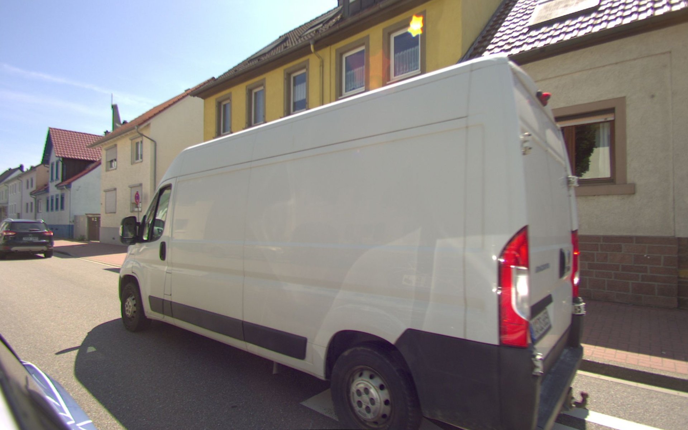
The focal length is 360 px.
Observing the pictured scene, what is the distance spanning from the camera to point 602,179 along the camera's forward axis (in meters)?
1.59

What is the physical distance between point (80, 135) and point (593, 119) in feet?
139

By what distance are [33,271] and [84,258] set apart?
522cm

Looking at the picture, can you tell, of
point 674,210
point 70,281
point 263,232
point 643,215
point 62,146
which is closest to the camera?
point 674,210

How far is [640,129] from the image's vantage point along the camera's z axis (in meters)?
1.50

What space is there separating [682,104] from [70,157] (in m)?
39.6

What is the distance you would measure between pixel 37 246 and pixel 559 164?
18641 millimetres

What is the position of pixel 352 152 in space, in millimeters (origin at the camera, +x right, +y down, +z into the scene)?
(100, -423, 2523)

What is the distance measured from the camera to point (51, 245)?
1509 centimetres

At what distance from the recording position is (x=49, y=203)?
34.1 meters

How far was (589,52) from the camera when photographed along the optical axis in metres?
1.68

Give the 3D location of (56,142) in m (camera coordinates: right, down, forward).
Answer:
(-25.29, -6.19, 32.02)

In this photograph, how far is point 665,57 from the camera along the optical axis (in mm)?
1534

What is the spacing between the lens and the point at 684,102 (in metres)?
1.44

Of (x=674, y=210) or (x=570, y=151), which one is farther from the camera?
(x=570, y=151)

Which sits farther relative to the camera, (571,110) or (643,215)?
(571,110)

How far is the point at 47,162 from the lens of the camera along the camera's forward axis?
114ft

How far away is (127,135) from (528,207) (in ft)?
76.9

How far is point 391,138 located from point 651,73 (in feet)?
4.19

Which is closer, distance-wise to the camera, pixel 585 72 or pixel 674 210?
pixel 674 210

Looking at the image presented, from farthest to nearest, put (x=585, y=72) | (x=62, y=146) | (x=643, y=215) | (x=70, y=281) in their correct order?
1. (x=62, y=146)
2. (x=70, y=281)
3. (x=585, y=72)
4. (x=643, y=215)

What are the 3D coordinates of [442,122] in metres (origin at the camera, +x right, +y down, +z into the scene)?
(0.62, -0.52, 2.12)

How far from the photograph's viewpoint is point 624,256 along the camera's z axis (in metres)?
1.50
